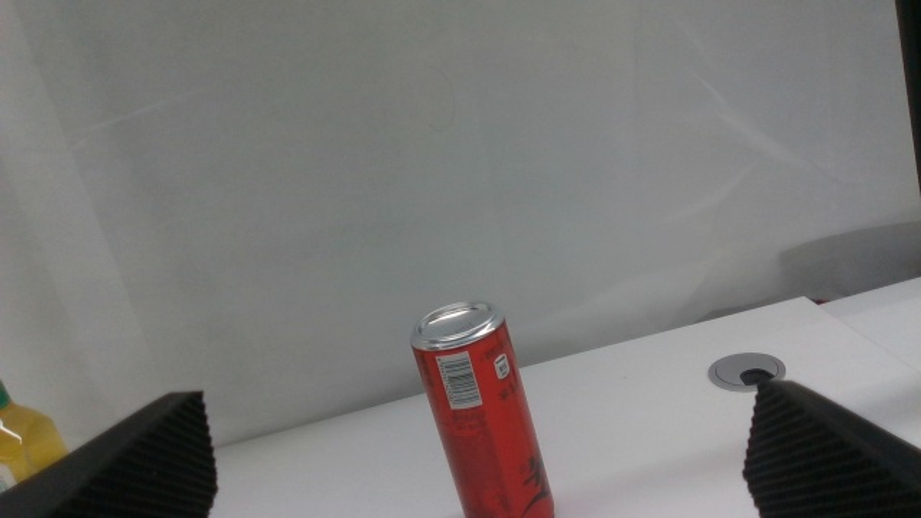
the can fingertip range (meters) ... 0.231
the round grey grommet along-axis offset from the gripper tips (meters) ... 0.339
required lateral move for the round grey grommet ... right
